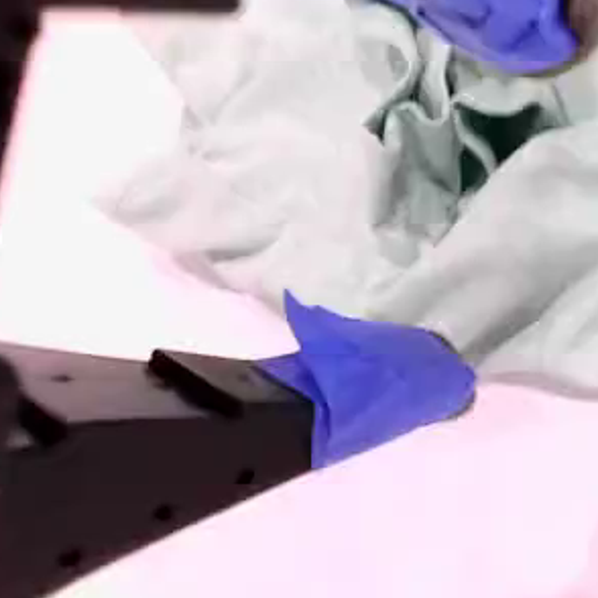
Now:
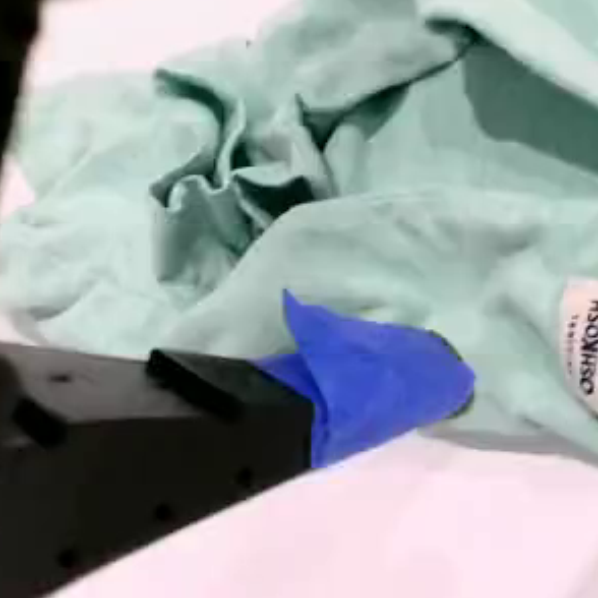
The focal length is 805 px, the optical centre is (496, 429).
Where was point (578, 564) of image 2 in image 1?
out of view
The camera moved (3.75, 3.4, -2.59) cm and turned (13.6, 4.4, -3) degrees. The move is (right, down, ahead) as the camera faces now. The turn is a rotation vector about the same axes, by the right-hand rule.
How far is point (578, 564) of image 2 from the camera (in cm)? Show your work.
Match in image 1: out of view, so can't triangulate
Estimated depth ≈ 17.3 cm
